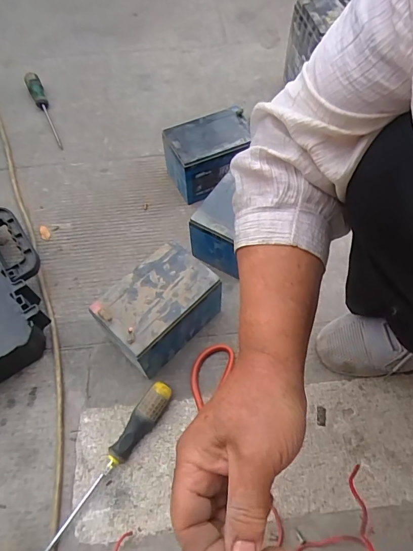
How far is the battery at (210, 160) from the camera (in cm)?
67.8
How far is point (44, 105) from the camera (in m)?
0.800
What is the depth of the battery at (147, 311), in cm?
52.6
